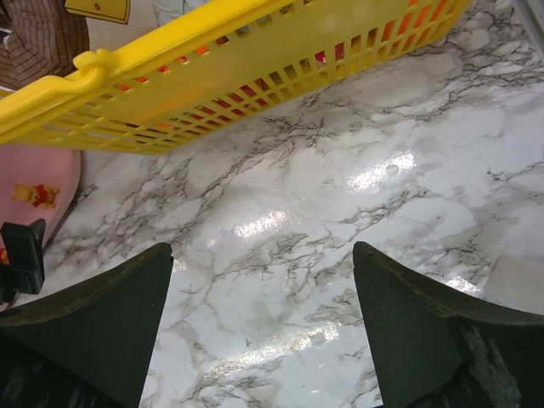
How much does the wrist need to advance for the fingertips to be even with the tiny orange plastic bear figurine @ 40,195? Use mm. 214 millimeters
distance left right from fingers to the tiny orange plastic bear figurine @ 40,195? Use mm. Left by 303 millimeters
